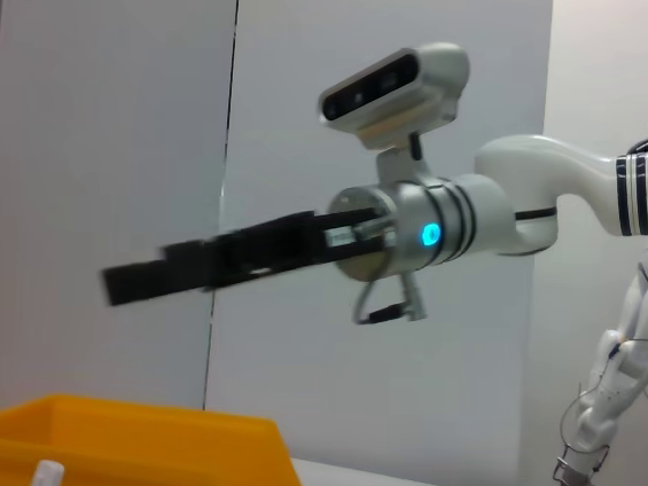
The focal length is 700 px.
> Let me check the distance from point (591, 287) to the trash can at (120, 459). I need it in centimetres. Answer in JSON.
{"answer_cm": 218.3}
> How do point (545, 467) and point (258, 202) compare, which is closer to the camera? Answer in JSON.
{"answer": "point (258, 202)"}
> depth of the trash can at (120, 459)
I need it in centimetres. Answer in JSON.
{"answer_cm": 40.6}
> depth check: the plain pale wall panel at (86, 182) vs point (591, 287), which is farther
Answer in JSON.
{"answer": "point (591, 287)"}
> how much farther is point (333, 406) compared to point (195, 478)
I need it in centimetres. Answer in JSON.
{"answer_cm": 49.8}
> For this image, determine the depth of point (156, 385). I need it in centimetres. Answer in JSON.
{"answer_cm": 81.3}
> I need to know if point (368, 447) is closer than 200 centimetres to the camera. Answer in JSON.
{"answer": true}
